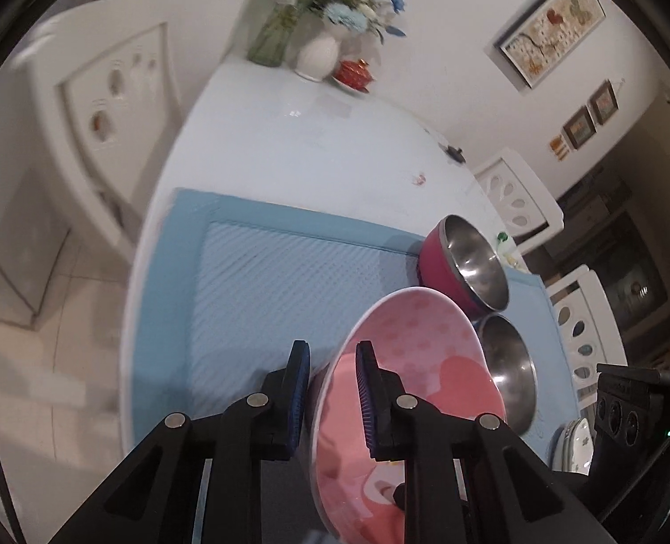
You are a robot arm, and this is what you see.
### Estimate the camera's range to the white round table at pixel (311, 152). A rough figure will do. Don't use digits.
thirty-five centimetres

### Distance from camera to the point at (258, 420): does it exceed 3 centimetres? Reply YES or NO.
YES

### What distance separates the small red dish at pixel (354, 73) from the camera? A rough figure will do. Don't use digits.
fifty-seven centimetres

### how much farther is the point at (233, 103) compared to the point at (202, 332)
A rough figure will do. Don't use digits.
eighteen centimetres

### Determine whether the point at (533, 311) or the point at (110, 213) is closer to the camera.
the point at (110, 213)

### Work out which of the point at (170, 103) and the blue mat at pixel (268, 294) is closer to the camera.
the blue mat at pixel (268, 294)

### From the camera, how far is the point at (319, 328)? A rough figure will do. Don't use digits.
twenty centimetres

